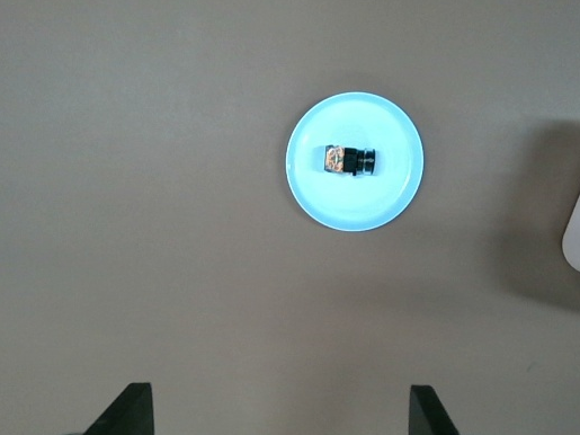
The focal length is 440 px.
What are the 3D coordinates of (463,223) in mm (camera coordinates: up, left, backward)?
(-9, -248, -613)

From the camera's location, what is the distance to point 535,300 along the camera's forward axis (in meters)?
0.62

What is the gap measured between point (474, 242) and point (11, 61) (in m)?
0.69

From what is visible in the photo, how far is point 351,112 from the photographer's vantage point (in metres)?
0.59

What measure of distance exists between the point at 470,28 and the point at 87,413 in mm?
800

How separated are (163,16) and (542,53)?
1.660ft

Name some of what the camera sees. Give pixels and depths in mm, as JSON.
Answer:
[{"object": "orange switch", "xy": [348, 159], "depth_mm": 578}, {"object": "light blue plate", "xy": [355, 202], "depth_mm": 612}]

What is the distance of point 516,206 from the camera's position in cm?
60.6

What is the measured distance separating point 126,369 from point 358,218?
1.393 ft

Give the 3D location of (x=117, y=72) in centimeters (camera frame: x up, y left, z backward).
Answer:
(19.6, 23.3, -61.2)

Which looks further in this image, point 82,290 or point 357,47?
point 82,290

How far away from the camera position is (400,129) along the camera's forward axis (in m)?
0.59

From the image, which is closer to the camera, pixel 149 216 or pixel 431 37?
pixel 431 37

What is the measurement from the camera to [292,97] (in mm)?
604

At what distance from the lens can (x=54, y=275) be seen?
657mm

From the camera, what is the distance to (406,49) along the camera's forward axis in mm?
587

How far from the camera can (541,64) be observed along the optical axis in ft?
1.90

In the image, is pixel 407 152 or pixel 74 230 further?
pixel 74 230
